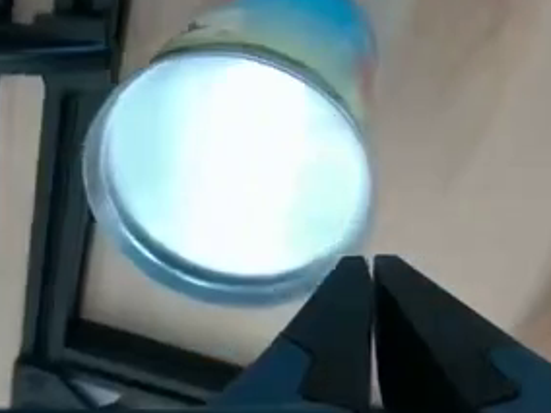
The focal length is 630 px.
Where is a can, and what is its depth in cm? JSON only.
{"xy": [229, 177], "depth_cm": 14.5}
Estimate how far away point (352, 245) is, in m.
0.151
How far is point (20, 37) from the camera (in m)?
0.207
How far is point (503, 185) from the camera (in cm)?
24.6
